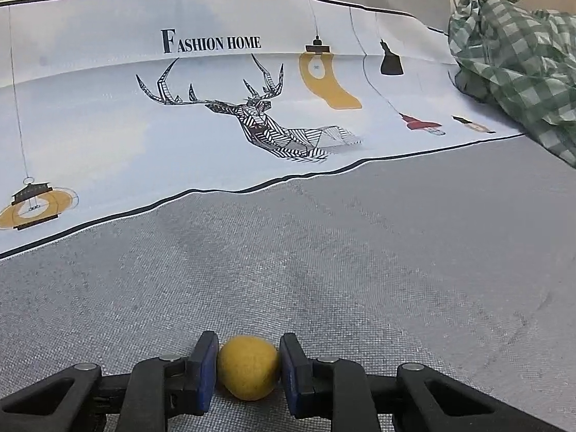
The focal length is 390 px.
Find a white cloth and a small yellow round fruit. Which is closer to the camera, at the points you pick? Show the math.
White cloth: at (99, 123), depth ≈ 34.7 cm
Small yellow round fruit: at (248, 367), depth ≈ 12.2 cm
Compare the depths: 12.2 < 34.7
Answer: small yellow round fruit
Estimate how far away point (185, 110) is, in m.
0.382
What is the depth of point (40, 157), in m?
0.300
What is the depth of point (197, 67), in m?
0.409
